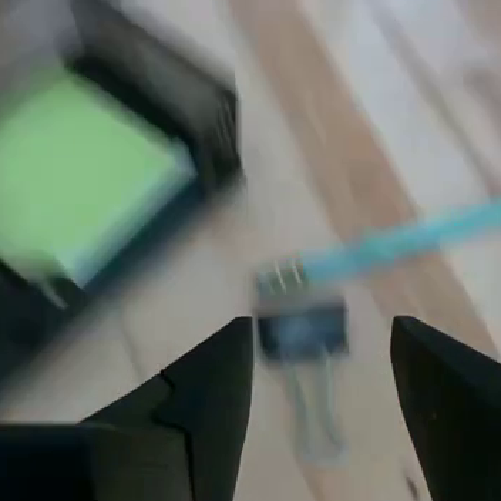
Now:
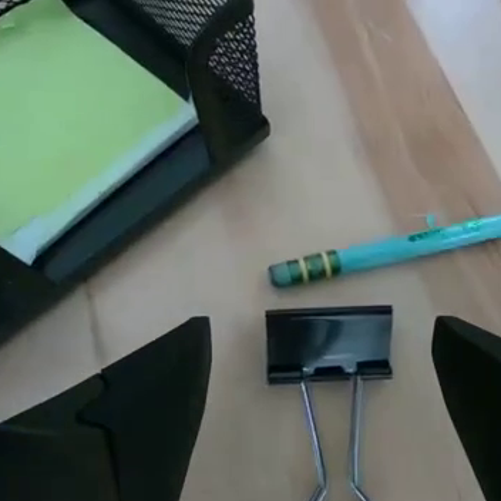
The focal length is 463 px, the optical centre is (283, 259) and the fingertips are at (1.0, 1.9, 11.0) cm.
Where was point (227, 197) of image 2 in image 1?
[214, 225]
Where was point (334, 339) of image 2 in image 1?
[307, 332]
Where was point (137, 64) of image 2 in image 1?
[132, 125]
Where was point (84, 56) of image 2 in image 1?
[88, 120]
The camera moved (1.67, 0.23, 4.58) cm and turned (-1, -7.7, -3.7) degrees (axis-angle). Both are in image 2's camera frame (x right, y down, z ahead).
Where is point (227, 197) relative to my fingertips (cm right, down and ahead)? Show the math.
Match in image 1: (214, 225)
Lens distortion: small
Corrected for the turn = (214, 225) rotated by (1, 7.7, 3.7) degrees = (279, 215)
Disparity in x = 279 − 227 = 52 px
Pixels from centre = 279 − 283 = -4 px
Depth = (focal length × move right − pixels from centre × move ahead) ÷ disparity = (463 × 1.67 − (-4) × 4.58) ÷ 52 = (773.21 − (-18.32)) ÷ 52 = 791.53 ÷ 52 = 15.2 cm
Right of the camera = (x − centre x) × depth ÷ focal length = (227 − 283) × 15.2 ÷ 463 = -1.8 cm
Down from the camera = (y − centre y) × depth ÷ focal length = (197 − 259) × 15.2 ÷ 463 = -2.0 cm
Offset = (right, down, depth) − fingertips = (-1.8, -2.0, 15.2) − (1.0, 1.9, 11.0) = (-2.8, -3.9, 4.2) cm
Between the fingers? no
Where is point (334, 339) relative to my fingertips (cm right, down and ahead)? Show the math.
Match in image 1: (307, 332)
Lens distortion: small
Corrected for the turn = (307, 332) rotated by (1, 7.7, 3.7) degrees = (365, 328)
Disparity in x = 365 − 334 = 31 px
Pixels from centre = 365 − 283 = 82 px
Depth = (focal length × move right − pixels from centre × move ahead) ÷ disparity = (463 × 1.67 − 82 × 4.58) ÷ 31 = (773.21 − 375.56) ÷ 31 = 397.65 ÷ 31 = 12.8 cm
Right of the camera = (x − centre x) × depth ÷ focal length = (334 − 283) × 12.8 ÷ 463 = 1.4 cm
Down from the camera = (y − centre y) × depth ÷ focal length = (339 − 259) × 12.8 ÷ 463 = 2.2 cm
Offset = (right, down, depth) − fingertips = (1.4, 2.2, 12.8) − (1.0, 1.9, 11.0) = (0.4, 0.3, 1.8) cm
Between the fingers? no
